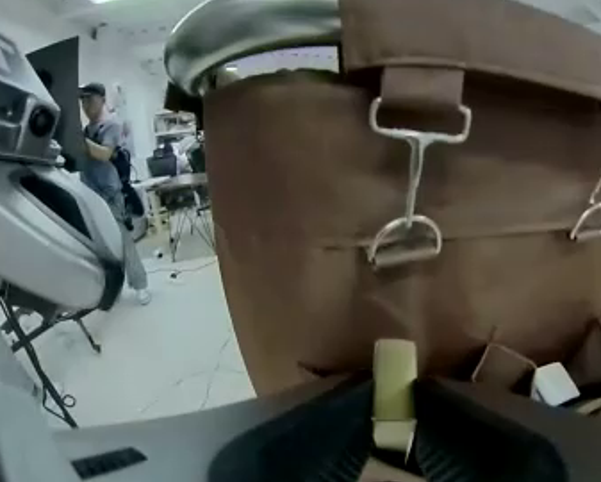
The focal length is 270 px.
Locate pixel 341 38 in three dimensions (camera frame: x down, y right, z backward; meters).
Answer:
(-0.060, 0.008, -0.068)

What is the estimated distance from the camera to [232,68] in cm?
10.3

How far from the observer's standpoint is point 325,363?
14.2 centimetres

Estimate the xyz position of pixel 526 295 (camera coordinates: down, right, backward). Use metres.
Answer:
(0.032, 0.123, -0.112)

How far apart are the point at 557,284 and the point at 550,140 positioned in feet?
0.295

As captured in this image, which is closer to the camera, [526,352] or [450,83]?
[450,83]

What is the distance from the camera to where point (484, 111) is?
8.0cm

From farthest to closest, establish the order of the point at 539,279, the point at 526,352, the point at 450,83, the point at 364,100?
the point at 526,352 → the point at 539,279 → the point at 364,100 → the point at 450,83

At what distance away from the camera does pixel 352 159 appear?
0.094 metres

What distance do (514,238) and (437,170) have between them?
0.180 ft

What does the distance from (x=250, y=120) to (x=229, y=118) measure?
13 mm

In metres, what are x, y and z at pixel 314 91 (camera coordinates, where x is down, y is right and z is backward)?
(-0.052, 0.003, -0.089)

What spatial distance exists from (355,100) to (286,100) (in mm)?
28

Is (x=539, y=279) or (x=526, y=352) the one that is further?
(x=526, y=352)

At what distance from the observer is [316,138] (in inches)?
3.83

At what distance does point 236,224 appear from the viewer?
0.458ft

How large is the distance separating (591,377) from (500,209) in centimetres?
17.5

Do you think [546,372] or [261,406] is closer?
[261,406]

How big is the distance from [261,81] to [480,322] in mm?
158

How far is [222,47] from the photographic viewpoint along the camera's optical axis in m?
0.094

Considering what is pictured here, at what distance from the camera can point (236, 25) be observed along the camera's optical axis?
0.280ft

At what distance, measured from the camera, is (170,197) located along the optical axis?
12.756ft

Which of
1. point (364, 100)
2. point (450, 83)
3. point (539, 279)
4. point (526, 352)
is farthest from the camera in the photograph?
point (526, 352)
